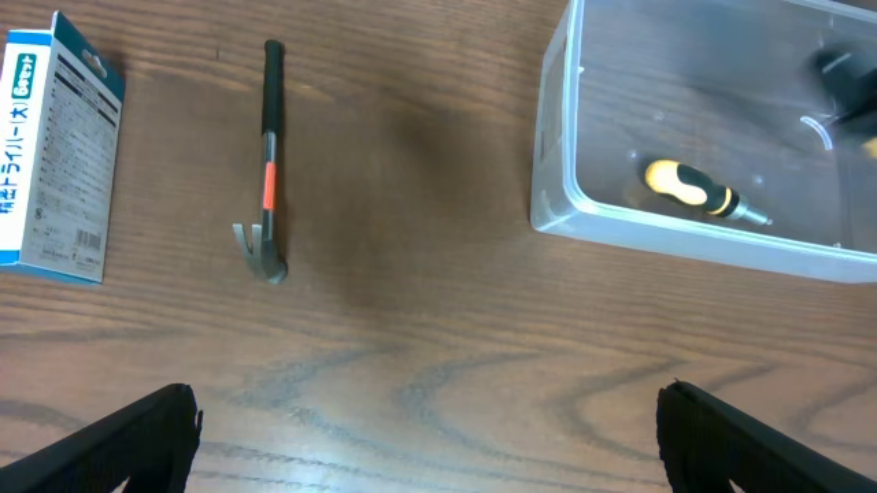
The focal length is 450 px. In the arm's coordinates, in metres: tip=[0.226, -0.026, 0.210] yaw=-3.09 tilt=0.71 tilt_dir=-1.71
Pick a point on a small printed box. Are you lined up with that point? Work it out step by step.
Small printed box: pixel (50, 151)
Spot straight below the gripper: (387, 370)
Error right in the picture ≈ -0.193 m
Error up in the picture ≈ 0.118 m
Picture right, in the arm's axes = (cos(yaw), sin(yaw)) = (cos(-3.09), sin(-3.09)) = (-0.999, -0.052)
Picture up, in the arm's axes = (-sin(yaw), cos(yaw)) = (0.052, -0.999)
Move = error right × picture right + error up × picture up = -0.193 × (-0.999, -0.052) + 0.118 × (0.052, -0.999) = (0.199, -0.108) m
Goal = tip + move = (0.226, -0.026) + (0.199, -0.108) = (0.425, -0.134) m
Distance to move = √(0.199² + (-0.108)²) = 0.226 m
Lined up (within 0.02 m)? 0.226 ≥ 0.02, so no
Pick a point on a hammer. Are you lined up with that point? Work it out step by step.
Hammer: pixel (272, 151)
Spot straight below the gripper: (387, 370)
Error right in the picture ≈ -0.087 m
Error up in the picture ≈ 0.150 m
Picture right, in the arm's axes = (cos(yaw), sin(yaw)) = (cos(-3.09), sin(-3.09)) = (-0.999, -0.052)
Picture up, in the arm's axes = (-sin(yaw), cos(yaw)) = (0.052, -0.999)
Move = error right × picture right + error up × picture up = -0.087 × (-0.999, -0.052) + 0.150 × (0.052, -0.999) = (0.095, -0.145) m
Goal = tip + move = (0.226, -0.026) + (0.095, -0.145) = (0.321, -0.171) m
Distance to move = √(0.095² + (-0.145)²) = 0.173 m
Lined up (within 0.02 m)? 0.173 ≥ 0.02, so no
